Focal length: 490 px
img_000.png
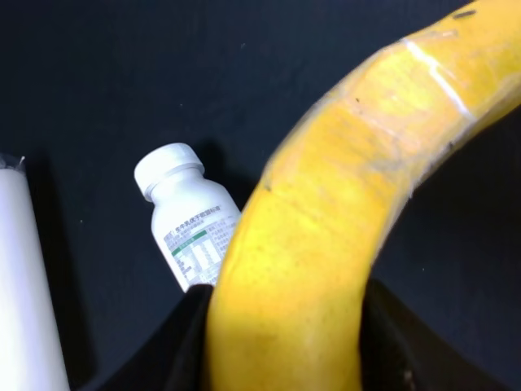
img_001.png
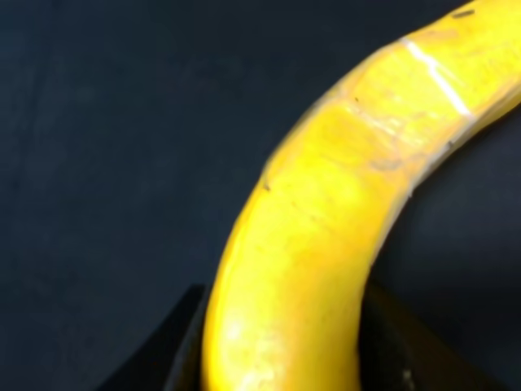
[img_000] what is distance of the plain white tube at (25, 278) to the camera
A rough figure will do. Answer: Around 0.29 m.
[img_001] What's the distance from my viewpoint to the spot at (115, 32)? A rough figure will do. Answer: 0.15 m.
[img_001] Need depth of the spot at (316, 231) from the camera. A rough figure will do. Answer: 0.09 m or so.
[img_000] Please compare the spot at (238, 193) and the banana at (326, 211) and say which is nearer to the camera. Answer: The banana at (326, 211), I think.
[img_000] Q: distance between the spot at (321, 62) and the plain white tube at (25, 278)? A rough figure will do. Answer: They're about 0.22 m apart.
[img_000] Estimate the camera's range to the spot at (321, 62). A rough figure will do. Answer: Around 0.32 m.
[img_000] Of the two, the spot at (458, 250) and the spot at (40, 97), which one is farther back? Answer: That's the spot at (40, 97).
